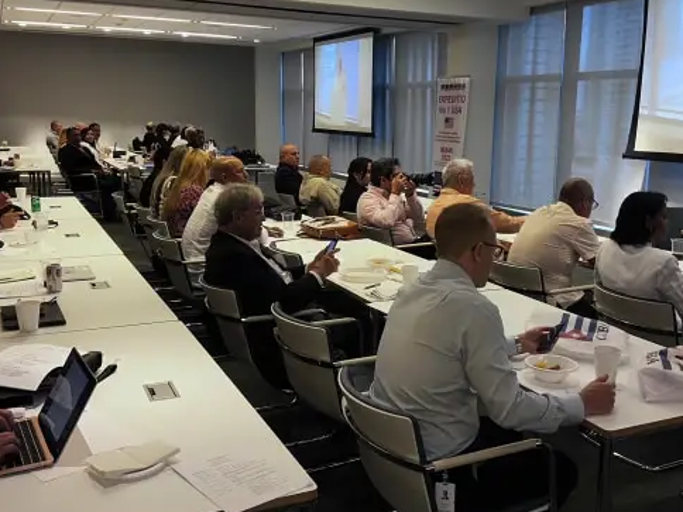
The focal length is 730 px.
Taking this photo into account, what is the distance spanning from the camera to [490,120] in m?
9.68

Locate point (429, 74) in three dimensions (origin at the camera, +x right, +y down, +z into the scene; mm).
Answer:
(1429, -2943, 11583)

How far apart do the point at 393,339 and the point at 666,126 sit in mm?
6119

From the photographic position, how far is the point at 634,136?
756cm

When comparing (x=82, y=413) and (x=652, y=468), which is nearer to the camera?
(x=82, y=413)

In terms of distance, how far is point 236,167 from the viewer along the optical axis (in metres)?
4.95

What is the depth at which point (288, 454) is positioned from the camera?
1896 millimetres

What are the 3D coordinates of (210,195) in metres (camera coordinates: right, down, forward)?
(-0.84, -0.39, 4.71)

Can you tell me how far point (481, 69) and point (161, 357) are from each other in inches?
309

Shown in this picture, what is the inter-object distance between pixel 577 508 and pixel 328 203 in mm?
4043

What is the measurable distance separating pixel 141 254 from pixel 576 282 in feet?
16.9

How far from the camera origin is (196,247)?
4689 mm

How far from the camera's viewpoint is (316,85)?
1462cm

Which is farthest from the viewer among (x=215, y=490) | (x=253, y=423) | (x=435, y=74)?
(x=435, y=74)

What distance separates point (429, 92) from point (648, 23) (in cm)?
473

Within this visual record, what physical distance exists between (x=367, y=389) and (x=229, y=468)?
0.90m

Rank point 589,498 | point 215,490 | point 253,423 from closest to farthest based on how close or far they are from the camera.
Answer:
1. point 215,490
2. point 253,423
3. point 589,498

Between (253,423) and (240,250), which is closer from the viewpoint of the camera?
(253,423)

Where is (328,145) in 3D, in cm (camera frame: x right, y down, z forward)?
(-27, -229, 1506)

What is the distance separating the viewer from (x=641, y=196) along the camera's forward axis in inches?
135

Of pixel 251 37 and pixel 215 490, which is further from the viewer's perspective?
pixel 251 37

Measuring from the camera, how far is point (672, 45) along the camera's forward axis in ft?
22.8

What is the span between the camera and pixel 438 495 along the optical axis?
2.03 meters
